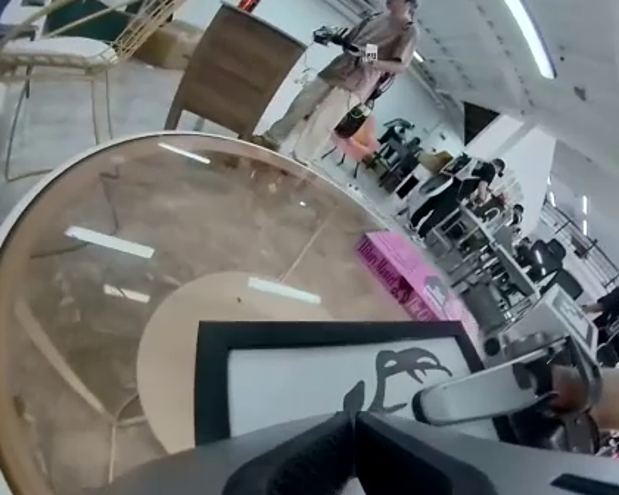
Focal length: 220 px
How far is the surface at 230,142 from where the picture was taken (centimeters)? 35.0 centimeters.
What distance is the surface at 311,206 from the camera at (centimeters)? 45.3 centimeters.
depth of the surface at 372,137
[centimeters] 292.2 centimeters.
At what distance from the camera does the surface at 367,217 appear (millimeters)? 487 millimeters.
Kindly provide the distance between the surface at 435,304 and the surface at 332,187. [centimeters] 31.2 centimeters.
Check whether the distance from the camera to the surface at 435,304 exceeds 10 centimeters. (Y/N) Y.
